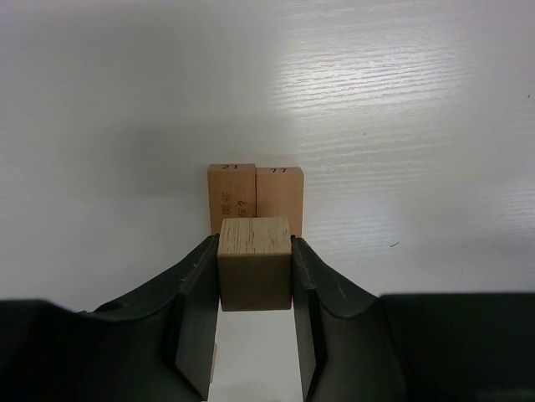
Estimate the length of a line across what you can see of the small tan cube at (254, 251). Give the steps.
True size ≈ 3.7 cm
Edges: (253, 219), (256, 310)
Size in pixels = √((256 - 253)² + (310 - 219)²) = 91 px
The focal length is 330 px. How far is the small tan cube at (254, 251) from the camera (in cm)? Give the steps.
Distance from the camera = focal length · true size / size in pixels = 330 · 3.7 / 91 = 13.4 cm
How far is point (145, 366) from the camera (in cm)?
6.0
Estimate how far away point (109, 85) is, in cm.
16.1
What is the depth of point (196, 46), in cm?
15.7
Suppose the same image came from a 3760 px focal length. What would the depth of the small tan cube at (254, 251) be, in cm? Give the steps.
Distance from the camera = focal length · true size / size in pixels = 3760 · 3.7 / 91 = 152.9 cm
